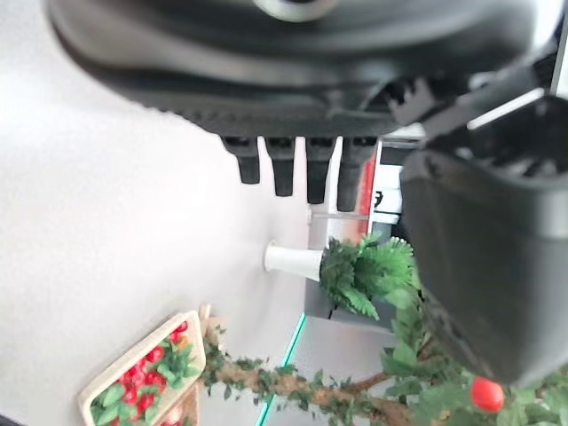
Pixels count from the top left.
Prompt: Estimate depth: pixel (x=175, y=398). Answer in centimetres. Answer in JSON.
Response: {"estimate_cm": 99}

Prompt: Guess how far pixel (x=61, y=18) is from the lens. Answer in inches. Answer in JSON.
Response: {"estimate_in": 2}

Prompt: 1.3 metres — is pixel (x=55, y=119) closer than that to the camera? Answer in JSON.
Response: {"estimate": true}

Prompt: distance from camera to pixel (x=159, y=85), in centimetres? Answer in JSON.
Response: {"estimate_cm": 6}

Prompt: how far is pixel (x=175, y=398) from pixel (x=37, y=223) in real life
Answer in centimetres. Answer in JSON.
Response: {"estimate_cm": 77}

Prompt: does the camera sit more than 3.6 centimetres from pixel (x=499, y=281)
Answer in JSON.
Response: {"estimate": true}

